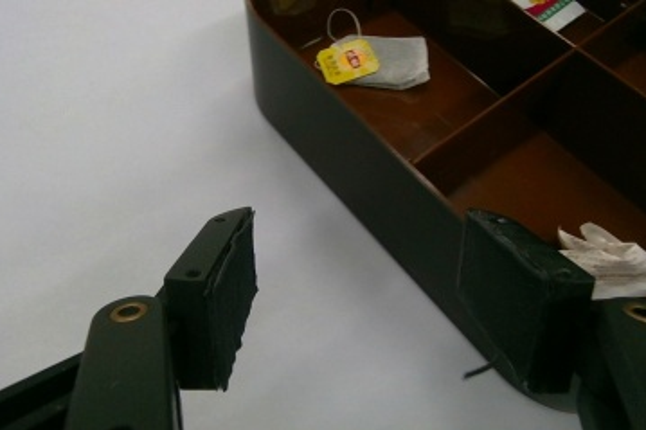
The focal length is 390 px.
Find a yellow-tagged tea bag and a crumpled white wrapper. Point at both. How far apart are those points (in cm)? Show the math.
Yellow-tagged tea bag: at (375, 60), depth ~ 23.1 cm
Crumpled white wrapper: at (619, 263), depth ~ 16.0 cm
Difference across the image ~ 14.5 cm
Depth difference = 23.1 - 16.0 = 7.1 cm
Total distance = sqrt(difference across the image**2 + depth difference**2) = sqrt(14.5**2 + 7.1**2) = 16.1 cm
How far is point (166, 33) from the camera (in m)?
0.24
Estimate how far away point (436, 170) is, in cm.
17.6
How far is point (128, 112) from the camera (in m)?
0.21
